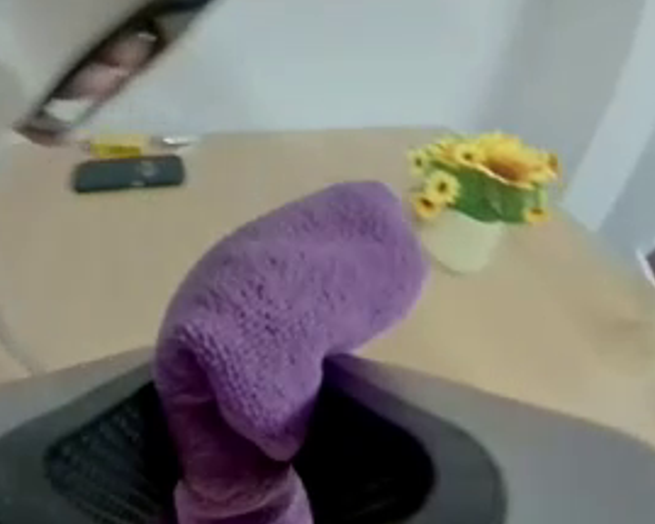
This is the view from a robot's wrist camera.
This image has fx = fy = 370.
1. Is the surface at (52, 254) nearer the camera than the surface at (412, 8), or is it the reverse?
surface at (52, 254)
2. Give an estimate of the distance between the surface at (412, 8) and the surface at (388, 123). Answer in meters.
0.268
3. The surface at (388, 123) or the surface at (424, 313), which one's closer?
surface at (424, 313)
